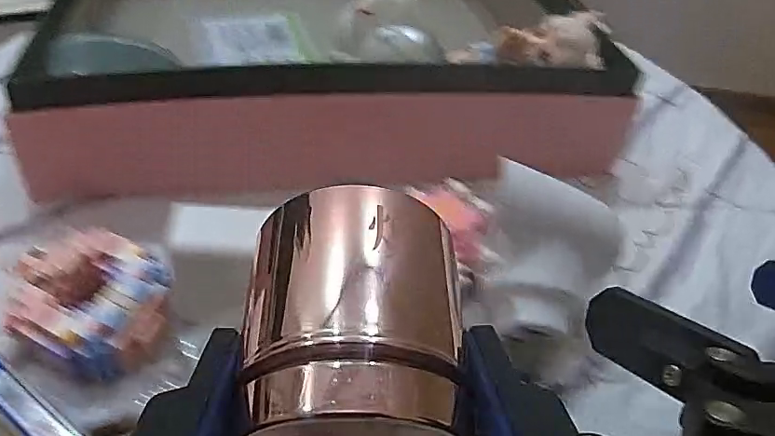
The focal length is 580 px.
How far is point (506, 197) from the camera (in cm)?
17.3
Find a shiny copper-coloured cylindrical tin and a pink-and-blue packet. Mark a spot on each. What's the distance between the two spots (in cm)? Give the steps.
Shiny copper-coloured cylindrical tin: pixel (357, 327), depth ~ 9.2 cm
Pink-and-blue packet: pixel (91, 304), depth ~ 16.4 cm
Gap in the image plane ~ 8.2 cm
Depth gap = 16.4 - 9.2 = 7.2 cm
Total distance = sqrt(gap in the image plane**2 + depth gap**2) = sqrt(8.2**2 + 7.2**2) = 10.9 cm
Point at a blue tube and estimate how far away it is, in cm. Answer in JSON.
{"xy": [26, 406], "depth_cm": 13.7}
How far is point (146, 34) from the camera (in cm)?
32.7
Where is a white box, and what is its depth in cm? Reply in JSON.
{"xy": [212, 251], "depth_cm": 16.7}
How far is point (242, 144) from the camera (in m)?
0.22
